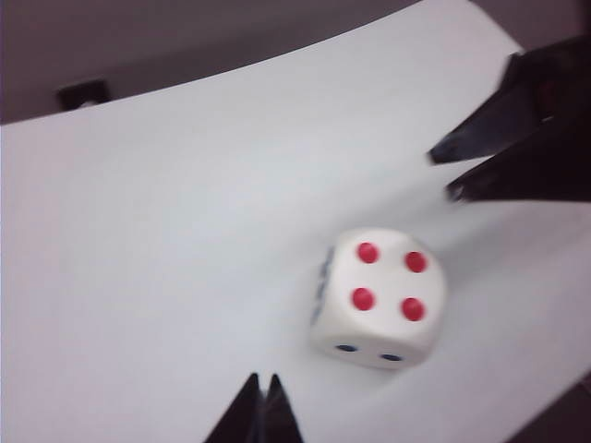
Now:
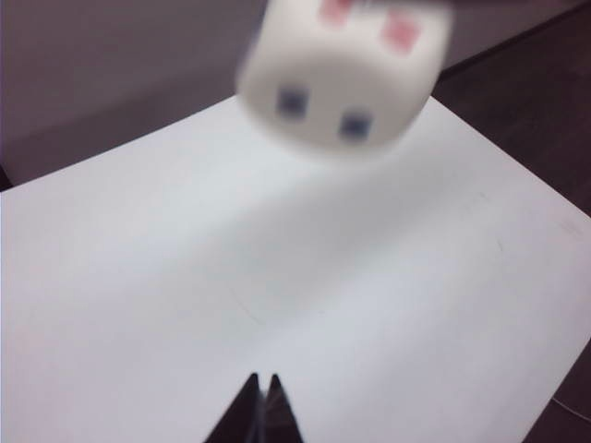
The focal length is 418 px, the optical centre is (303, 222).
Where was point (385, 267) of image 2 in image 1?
[459, 219]
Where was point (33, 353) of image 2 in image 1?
[140, 236]
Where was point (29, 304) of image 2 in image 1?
[139, 195]
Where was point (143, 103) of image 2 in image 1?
[239, 43]
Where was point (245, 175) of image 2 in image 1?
[334, 114]
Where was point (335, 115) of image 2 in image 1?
moved
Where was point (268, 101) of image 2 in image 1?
moved
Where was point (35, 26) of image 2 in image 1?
out of view
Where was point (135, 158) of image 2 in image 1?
[237, 85]
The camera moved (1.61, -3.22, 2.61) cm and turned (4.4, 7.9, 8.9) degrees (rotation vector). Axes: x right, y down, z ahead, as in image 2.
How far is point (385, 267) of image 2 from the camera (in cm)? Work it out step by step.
Match in image 1: (459, 219)
Lens distortion: small
Without the rotation = (459, 219) rotated by (-4.4, -7.9, -8.9) degrees = (397, 232)
Shift in y = 232 - 267 = -35 px
Pixels from centre = 232 - 222 = 10 px
Depth = (focal length × move down - pixels from centre × move ahead) / shift = (418 × (-3.22) - 10 × 2.61) / (-35) = (-1345.96 - 26.1) / (-35) = -1372.06 / (-35) = 39.2 cm
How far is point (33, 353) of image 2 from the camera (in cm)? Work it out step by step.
Match in image 1: (140, 236)
Lens distortion: small
Without the rotation = (140, 236) rotated by (-4.4, -7.9, -8.9) degrees = (75, 302)
Shift in y = 302 - 353 = -51 px
Pixels from centre = 302 - 222 = 80 px
Depth = (focal length × move down - pixels from centre × move ahead) / shift = (418 × (-3.22) - 80 × 2.61) / (-51) = (-1345.96 - 208.8) / (-51) = -1554.76 / (-51) = 30.5 cm
